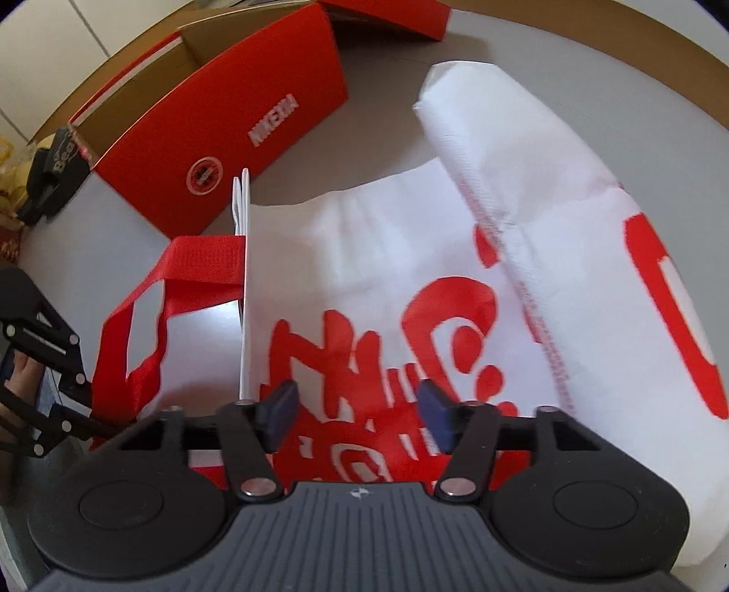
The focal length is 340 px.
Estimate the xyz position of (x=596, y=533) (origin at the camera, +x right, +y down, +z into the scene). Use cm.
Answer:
(4.0, 3.7, 3.6)

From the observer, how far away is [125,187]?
0.627 feet

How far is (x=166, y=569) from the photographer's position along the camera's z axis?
1.26 inches

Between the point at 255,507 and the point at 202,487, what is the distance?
1.2 cm

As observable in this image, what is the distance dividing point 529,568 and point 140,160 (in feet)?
0.90

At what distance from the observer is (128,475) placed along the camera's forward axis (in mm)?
50

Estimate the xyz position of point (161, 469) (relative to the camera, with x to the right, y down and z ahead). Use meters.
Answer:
(-0.039, 0.033, 0.055)

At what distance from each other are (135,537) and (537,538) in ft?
0.21

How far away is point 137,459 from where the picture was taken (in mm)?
56

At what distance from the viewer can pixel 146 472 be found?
5.3 cm

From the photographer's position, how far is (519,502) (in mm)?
49

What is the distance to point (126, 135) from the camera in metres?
0.17

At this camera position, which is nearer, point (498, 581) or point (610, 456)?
point (498, 581)

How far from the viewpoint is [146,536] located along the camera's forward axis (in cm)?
3.7

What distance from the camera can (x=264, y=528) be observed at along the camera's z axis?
0.148 feet

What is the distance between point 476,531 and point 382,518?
0.63 inches

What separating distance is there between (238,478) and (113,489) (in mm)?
26

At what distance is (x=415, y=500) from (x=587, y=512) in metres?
0.03

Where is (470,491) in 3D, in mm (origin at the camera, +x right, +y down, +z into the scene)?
(21, 34, 54)
